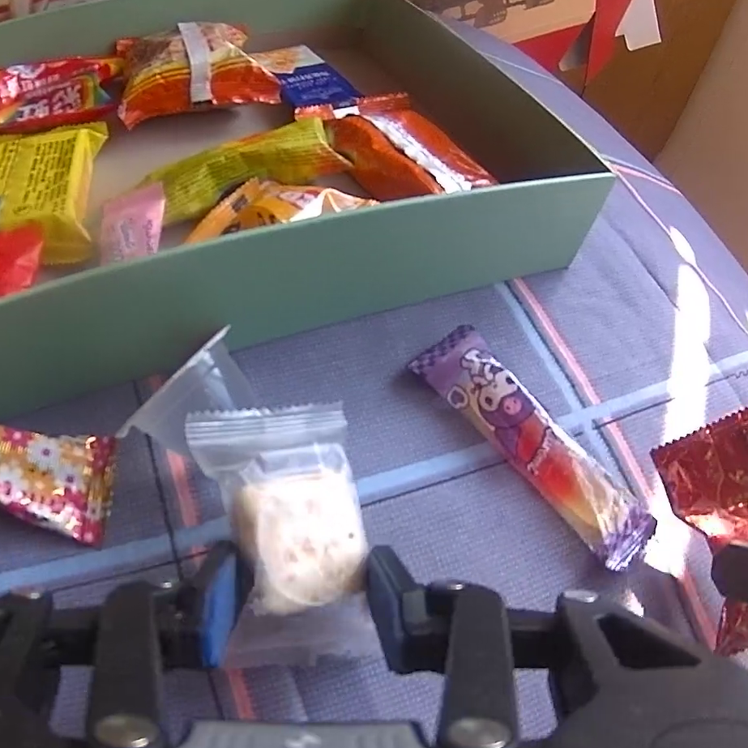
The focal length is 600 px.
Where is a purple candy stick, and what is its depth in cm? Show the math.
Position in the image: (530, 443)
Opposite edges: (514, 469), (558, 426)
Size in pixels = √((558 − 514)² + (469 − 426)²) = 62 px
Physical size ≈ 2.2 cm
Distance from the camera = focal length × physical size ÷ size in pixels = 600 × 2.2 ÷ 62 = 21.3 cm
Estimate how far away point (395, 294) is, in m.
0.231
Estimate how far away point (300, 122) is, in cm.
24.9
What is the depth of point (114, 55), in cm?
30.7
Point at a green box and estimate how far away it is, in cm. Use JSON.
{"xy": [165, 281], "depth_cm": 17.6}
